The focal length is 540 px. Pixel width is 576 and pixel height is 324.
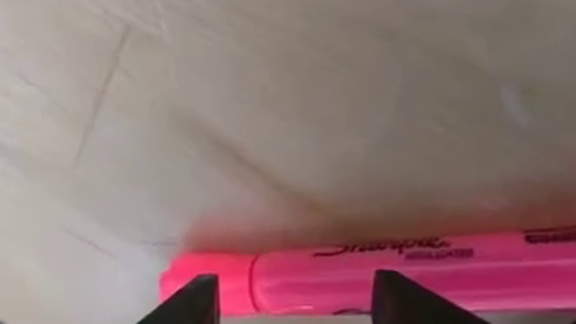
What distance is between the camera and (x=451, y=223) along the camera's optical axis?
13.9 centimetres

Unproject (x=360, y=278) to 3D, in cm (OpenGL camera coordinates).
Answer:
(1.7, -2.8, -12.8)

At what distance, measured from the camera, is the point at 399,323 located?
0.294ft

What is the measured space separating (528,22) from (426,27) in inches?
0.72

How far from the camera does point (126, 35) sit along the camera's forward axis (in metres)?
0.123

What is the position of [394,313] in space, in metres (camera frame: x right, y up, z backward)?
(0.018, -0.026, -0.091)

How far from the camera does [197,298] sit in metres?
0.088

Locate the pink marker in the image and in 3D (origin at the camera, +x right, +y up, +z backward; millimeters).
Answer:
[452,273], at (36, -25, -121)

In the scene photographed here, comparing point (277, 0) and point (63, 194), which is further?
point (63, 194)

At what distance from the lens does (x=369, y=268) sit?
0.422 feet

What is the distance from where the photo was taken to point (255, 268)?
139mm

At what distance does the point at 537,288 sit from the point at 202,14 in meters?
0.093

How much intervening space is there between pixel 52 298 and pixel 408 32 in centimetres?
16.7

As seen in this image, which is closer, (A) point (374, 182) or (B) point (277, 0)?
(B) point (277, 0)

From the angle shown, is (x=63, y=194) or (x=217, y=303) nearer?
(x=217, y=303)

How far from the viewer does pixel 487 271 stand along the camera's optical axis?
0.392 feet

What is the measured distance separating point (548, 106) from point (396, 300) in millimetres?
54

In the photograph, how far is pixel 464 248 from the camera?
124mm
